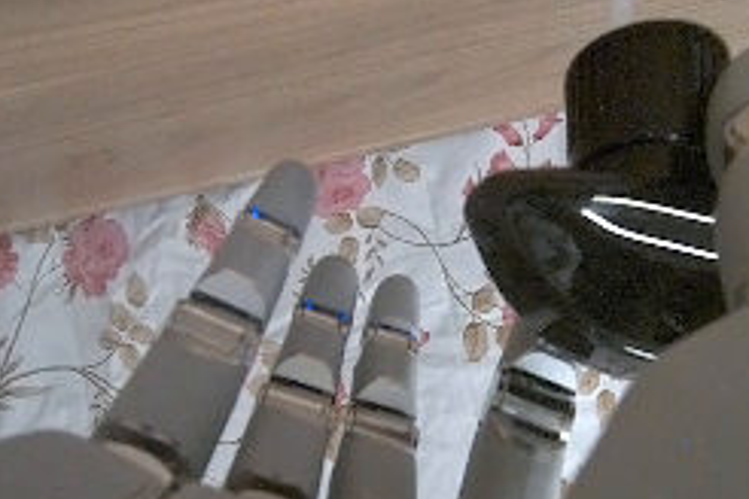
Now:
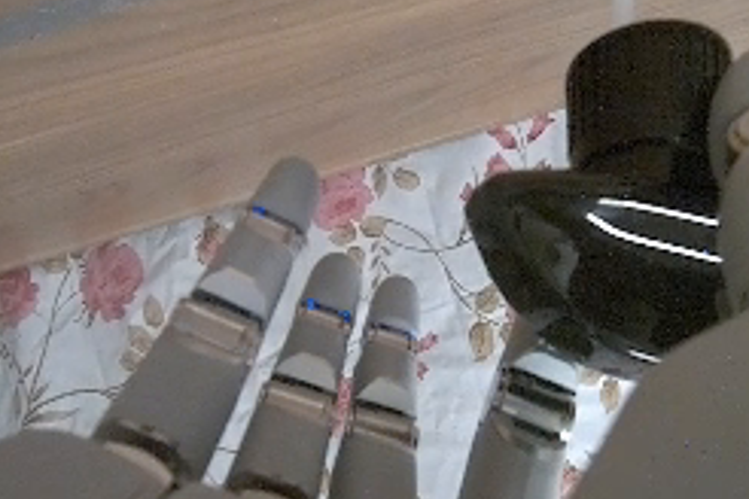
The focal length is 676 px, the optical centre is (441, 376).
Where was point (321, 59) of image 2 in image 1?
[322, 29]
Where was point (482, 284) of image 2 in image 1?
[479, 283]
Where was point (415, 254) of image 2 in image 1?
[411, 248]
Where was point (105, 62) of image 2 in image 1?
[92, 11]
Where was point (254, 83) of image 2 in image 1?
[251, 50]
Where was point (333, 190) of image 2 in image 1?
[330, 177]
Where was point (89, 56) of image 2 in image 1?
[76, 2]
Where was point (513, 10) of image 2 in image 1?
out of view
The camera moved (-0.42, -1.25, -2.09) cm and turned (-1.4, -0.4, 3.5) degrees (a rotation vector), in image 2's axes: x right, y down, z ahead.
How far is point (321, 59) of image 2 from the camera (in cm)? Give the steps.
In image 1: (322, 29)
Lens distortion: small, but non-square pixels can throw off triangulation
Estimated depth ≈ 39.0 cm
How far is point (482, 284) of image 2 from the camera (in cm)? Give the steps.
In image 1: (479, 283)
Lens distortion: small
Without the rotation = (479, 283) rotated by (1.4, 0.4, -3.5) degrees = (478, 264)
Disparity in y = 264 - 284 = -20 px
Pixels from centre = 264 - 376 = -112 px
Depth = (focal length × move down - pixels from centre × move ahead) / disparity = (676 × (-1.25) - (-112) × (-2.09)) / (-20) = (-845 - 234.08) / (-20) = -1079.08 / (-20) = 54.0 cm
